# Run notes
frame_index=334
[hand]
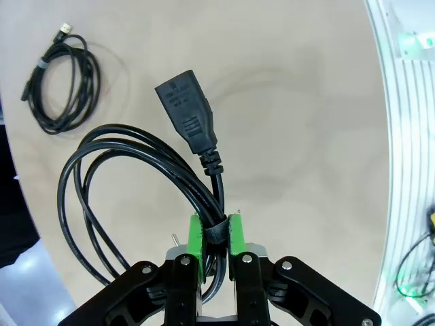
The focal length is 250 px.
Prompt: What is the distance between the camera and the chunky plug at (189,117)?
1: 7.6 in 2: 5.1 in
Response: 2

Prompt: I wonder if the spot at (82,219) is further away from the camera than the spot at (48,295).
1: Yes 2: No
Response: 2

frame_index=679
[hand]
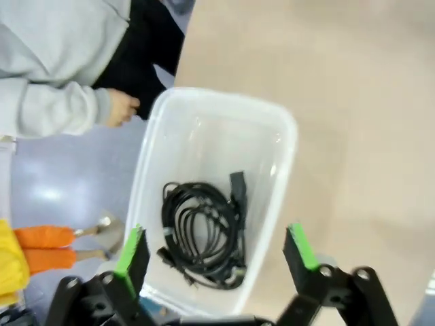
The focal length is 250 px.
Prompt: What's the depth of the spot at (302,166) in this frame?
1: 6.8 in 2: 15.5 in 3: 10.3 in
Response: 2

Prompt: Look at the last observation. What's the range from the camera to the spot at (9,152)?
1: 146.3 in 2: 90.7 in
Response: 2

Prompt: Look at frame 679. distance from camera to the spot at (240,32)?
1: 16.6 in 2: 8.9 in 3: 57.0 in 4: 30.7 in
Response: 1

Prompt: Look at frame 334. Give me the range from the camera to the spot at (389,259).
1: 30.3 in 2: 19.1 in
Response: 2

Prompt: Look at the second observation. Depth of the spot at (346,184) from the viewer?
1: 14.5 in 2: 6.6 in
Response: 1

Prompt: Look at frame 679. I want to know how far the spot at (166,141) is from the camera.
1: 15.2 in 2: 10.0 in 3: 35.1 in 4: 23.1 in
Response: 1

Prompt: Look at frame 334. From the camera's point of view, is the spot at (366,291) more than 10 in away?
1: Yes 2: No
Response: 1

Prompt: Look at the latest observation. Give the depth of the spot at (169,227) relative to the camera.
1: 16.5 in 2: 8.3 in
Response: 1

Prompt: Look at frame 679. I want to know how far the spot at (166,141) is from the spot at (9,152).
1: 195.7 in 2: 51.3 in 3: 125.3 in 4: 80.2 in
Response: 3

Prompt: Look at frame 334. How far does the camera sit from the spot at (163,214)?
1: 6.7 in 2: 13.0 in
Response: 2

